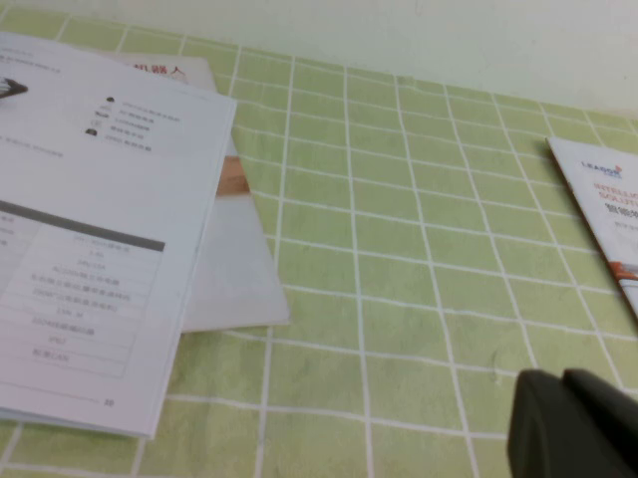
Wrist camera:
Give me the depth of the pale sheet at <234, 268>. 34.0 cm.
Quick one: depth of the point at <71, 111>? 39.1 cm.
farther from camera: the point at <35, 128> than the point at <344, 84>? No.
